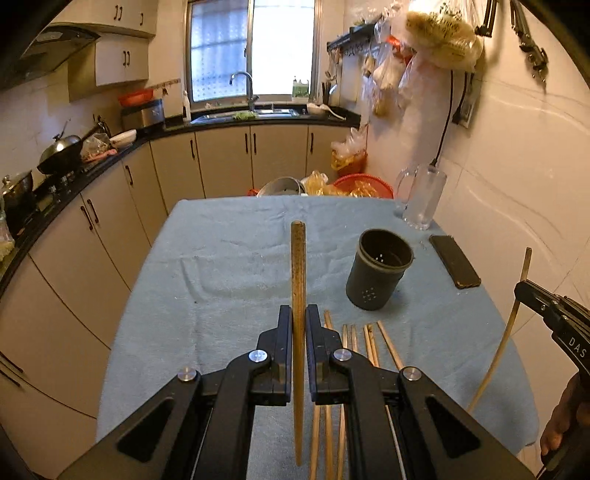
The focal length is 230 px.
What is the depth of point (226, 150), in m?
1.329
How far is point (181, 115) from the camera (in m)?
1.502
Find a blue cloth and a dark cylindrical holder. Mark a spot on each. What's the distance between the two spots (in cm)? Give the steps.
Blue cloth: at (214, 282), depth ≈ 35.7 cm
Dark cylindrical holder: at (384, 255), depth ≈ 32.8 cm
Offset in the image plane ≈ 27.4 cm
Depth offset = 35.7 − 32.8 = 2.9 cm
Straight-line distance = √(offset in the image plane² + depth offset²) = √(27.4² + 2.9²) = 27.6 cm
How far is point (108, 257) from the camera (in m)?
0.868
